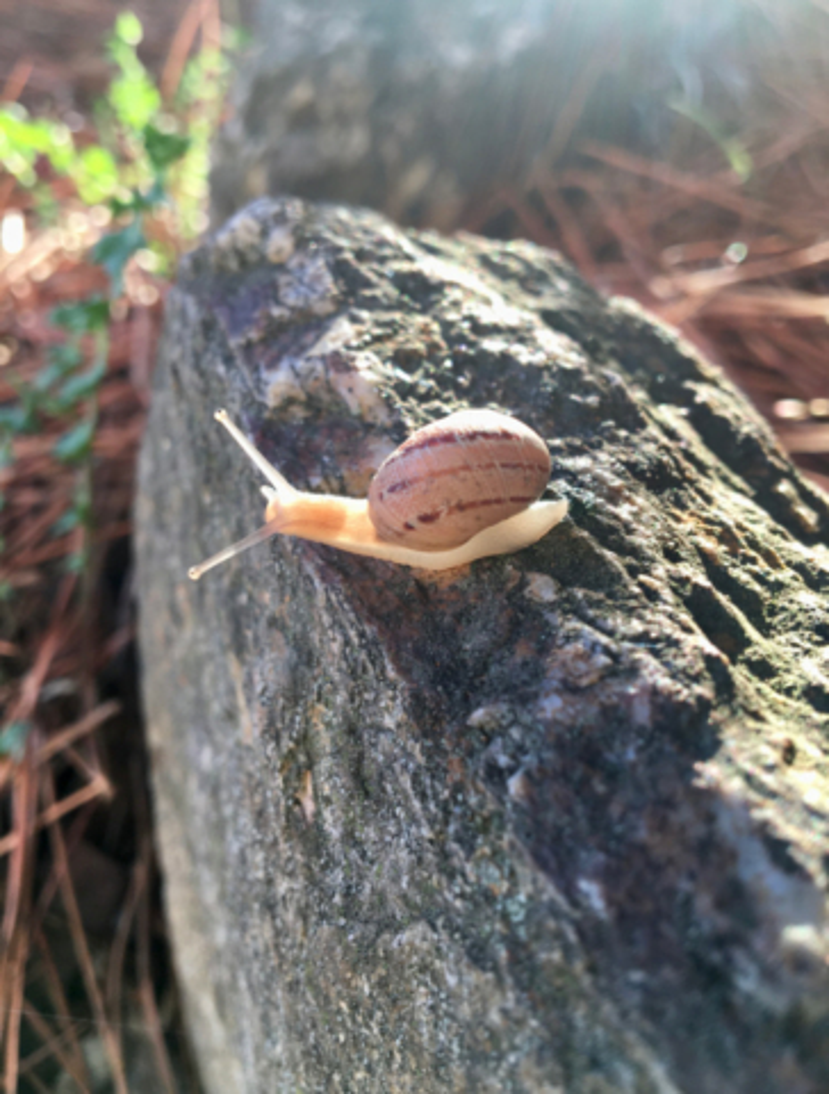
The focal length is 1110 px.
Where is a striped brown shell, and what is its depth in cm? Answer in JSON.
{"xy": [456, 479], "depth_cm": 10.6}
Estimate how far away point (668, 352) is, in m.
0.144
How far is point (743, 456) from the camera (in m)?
0.133
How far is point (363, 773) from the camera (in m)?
0.108
